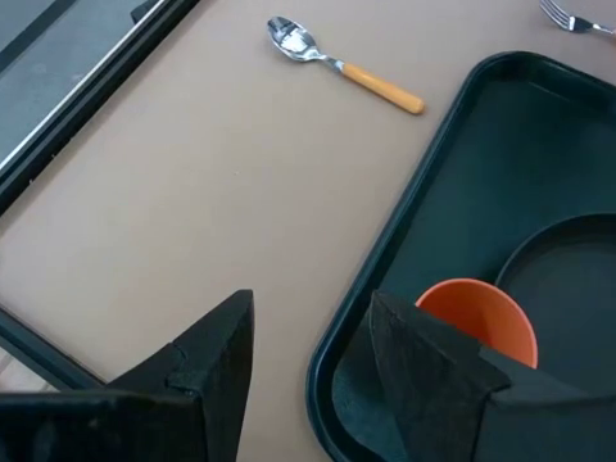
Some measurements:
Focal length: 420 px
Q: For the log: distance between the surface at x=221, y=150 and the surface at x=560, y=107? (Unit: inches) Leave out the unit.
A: 13.9
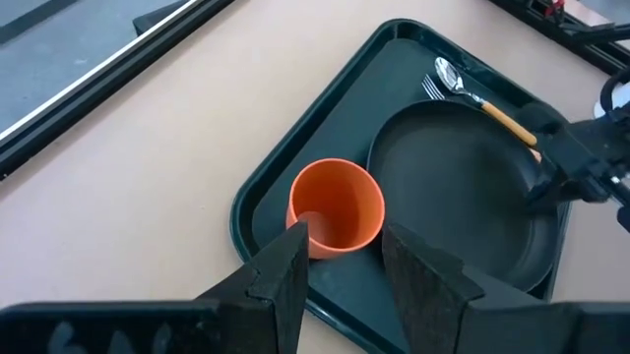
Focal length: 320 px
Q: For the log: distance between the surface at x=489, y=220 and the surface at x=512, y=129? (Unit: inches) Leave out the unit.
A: 5.0
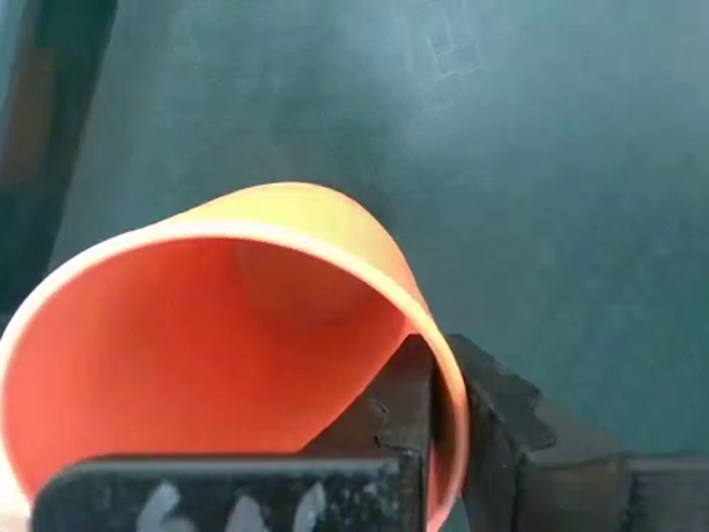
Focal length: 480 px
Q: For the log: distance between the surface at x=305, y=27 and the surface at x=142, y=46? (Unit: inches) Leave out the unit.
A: 2.1
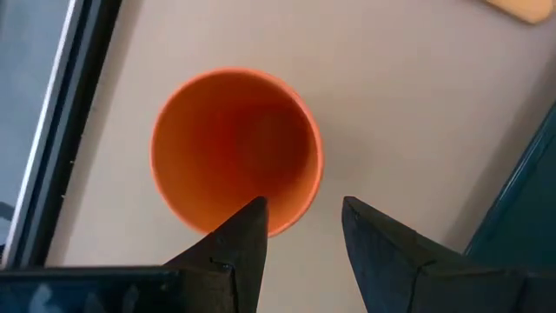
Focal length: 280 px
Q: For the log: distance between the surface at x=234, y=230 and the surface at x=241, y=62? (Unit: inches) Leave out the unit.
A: 7.2
